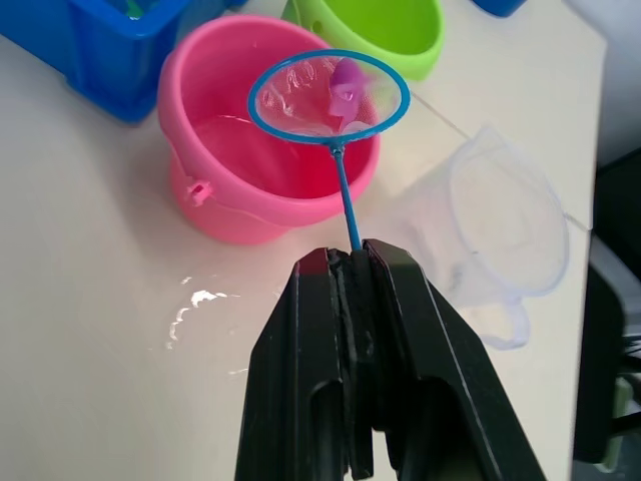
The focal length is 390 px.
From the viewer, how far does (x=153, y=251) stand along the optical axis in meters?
0.239

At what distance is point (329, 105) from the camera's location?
19.5 cm

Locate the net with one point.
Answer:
[330, 97]

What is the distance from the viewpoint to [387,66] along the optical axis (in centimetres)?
19.6

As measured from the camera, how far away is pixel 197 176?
182 mm

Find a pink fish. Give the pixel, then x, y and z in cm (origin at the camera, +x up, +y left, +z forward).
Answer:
(346, 78), at (7.9, -1.3, 19.6)

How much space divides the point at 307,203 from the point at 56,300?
14.8 centimetres

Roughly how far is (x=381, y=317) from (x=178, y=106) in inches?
6.00

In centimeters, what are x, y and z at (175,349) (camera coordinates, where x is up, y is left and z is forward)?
(-6.5, 8.4, 22.8)

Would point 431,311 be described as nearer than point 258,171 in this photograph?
Yes

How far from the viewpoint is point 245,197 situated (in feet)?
0.606

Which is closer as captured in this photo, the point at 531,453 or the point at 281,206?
the point at 531,453

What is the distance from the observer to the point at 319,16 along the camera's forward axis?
237 millimetres

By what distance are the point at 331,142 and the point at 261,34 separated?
8.2 cm

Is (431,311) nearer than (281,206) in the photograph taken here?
Yes

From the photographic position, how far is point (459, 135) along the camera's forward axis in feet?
1.271

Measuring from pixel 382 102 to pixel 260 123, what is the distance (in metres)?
0.061

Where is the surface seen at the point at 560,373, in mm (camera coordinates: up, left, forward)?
(-122, -215, 347)

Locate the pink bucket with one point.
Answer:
(234, 165)

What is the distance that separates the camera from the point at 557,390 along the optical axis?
34.1 cm
